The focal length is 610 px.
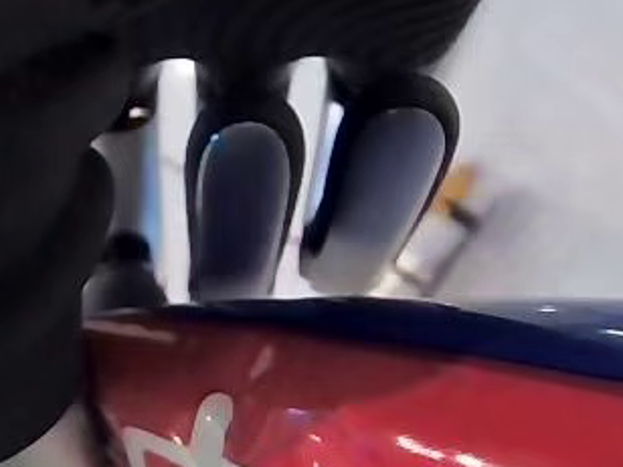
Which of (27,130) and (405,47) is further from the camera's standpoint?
(405,47)

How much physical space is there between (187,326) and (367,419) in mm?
40

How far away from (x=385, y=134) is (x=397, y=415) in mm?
47

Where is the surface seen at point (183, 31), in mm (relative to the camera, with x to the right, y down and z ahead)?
(-17, -26, 82)

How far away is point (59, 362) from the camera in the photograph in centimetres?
8.1

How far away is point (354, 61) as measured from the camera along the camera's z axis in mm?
96

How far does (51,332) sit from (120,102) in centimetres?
3.1

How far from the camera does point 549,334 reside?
0.074m

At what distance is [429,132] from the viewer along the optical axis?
10.4 centimetres

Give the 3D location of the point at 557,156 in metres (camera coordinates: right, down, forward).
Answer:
(0.202, -0.061, 0.568)

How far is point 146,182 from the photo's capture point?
0.114 meters

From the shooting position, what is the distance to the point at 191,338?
0.100 m

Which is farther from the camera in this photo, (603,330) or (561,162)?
(561,162)

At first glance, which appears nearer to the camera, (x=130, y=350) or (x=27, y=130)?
(x=27, y=130)

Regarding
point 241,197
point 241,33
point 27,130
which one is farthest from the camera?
point 241,197

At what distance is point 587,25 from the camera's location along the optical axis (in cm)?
51.5

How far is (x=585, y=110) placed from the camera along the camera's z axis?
1.773ft

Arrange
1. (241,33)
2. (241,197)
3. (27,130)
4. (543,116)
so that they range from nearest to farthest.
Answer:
(27,130)
(241,33)
(241,197)
(543,116)

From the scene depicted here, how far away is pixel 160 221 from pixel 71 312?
0.047 meters

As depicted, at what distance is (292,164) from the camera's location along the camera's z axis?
11.0cm

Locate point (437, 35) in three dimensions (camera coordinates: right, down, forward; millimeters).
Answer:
(17, -27, 95)

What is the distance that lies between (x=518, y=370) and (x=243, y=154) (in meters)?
0.058

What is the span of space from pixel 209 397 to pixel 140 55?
49 mm
